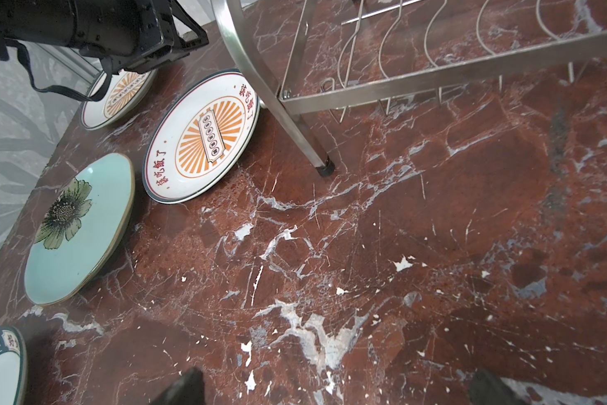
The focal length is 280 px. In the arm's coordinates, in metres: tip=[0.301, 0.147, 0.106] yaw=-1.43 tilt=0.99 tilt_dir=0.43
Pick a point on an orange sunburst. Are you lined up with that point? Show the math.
Orange sunburst: at (194, 165)
Going straight down, the gripper lands at: (399, 377)
Offset right in the image ≈ -0.224 m
Offset up in the image ≈ 0.208 m
Image right, in the arm's axes = (cos(yaw), sin(yaw)) = (cos(-1.43), sin(-1.43)) = (0.140, -0.990)
Image up, in the arm's axes = (-sin(yaw), cos(yaw)) = (0.990, 0.140)
Move = offset right * image right + offset up * image up = -0.224 * (0.140, -0.990) + 0.208 * (0.990, 0.140) = (0.175, 0.251) m
New position = tip + move = (0.301, 0.147) + (0.175, 0.251) = (0.476, 0.398) m
Distance to move = sqrt(0.175^2 + 0.251^2) = 0.306 m
Lined up (within 0.02 m)? 0.306 >= 0.02, so no
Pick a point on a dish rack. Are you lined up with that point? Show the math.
Dish rack: at (342, 93)
Going straight down, the gripper lands at: (399, 377)
Offset right in the image ≈ -0.001 m
Offset up in the image ≈ 0.142 m
Image right, in the arm's axes = (cos(yaw), sin(yaw)) = (cos(-1.43), sin(-1.43)) = (0.140, -0.990)
Image up, in the arm's axes = (-sin(yaw), cos(yaw)) = (0.990, 0.140)
Move = offset right * image right + offset up * image up = -0.001 * (0.140, -0.990) + 0.142 * (0.990, 0.140) = (0.140, 0.021) m
New position = tip + move = (0.301, 0.147) + (0.140, 0.021) = (0.441, 0.168) m
Distance to move = sqrt(0.140^2 + 0.021^2) = 0.142 m
Lined up (within 0.02 m)? 0.142 >= 0.02, so no
